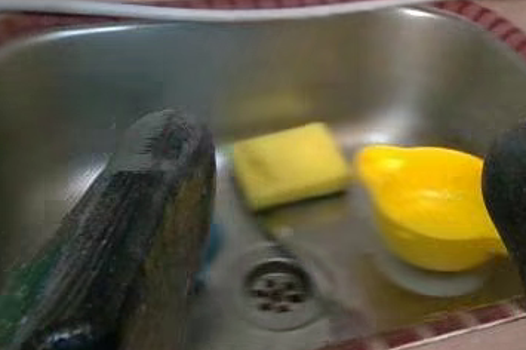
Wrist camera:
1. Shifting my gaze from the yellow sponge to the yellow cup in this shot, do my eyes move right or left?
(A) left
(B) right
B
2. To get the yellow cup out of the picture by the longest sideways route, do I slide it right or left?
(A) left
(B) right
A
